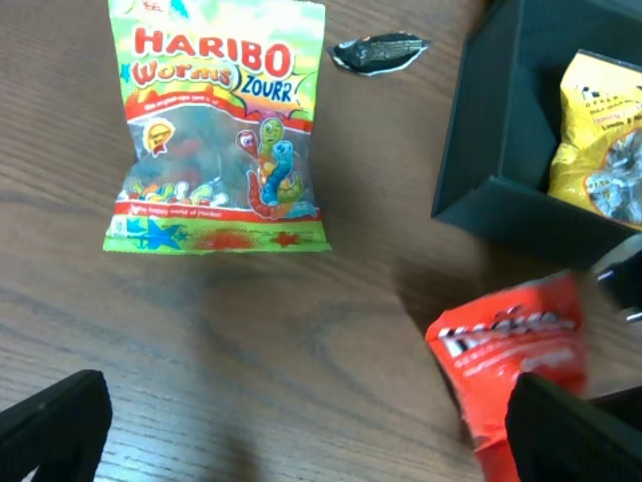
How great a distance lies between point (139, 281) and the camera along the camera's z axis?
0.908 ft

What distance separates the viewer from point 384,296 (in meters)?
0.312

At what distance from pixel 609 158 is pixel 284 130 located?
254mm

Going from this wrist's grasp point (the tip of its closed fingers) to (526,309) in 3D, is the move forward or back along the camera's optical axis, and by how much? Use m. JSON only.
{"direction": "forward", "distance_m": 0.146}

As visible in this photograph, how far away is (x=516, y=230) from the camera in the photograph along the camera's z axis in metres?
0.320

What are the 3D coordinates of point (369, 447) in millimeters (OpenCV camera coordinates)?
(31, 134, 282)

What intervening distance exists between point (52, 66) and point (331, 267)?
246 millimetres

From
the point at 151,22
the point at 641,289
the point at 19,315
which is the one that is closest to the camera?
the point at 641,289

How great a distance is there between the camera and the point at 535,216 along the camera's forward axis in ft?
0.954

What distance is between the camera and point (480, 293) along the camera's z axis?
1.083ft

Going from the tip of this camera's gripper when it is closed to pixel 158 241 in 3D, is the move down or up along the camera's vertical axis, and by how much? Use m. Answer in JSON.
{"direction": "up", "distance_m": 0.033}

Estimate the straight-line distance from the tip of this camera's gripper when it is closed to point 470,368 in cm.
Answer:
18.2

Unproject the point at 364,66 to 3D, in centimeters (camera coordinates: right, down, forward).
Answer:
(3.5, -14.0, 35.0)

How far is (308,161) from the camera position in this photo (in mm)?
321

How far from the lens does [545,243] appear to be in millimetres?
326

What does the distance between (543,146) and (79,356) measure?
1.285ft

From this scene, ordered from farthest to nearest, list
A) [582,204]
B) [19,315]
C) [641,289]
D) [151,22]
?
[582,204] > [151,22] > [19,315] > [641,289]

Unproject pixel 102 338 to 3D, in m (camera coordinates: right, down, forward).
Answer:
(-0.136, 0.060, 0.263)

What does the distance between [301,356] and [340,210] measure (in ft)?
0.355

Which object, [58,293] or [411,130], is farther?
[411,130]

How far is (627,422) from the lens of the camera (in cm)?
16.8

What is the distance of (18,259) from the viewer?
26.4 cm

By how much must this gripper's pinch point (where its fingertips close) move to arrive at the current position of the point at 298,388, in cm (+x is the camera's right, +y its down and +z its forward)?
(-1.0, 6.2, 18.7)

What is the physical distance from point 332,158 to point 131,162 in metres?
0.145

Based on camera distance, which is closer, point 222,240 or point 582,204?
point 222,240

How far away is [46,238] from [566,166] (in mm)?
387

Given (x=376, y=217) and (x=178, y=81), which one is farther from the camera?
(x=376, y=217)
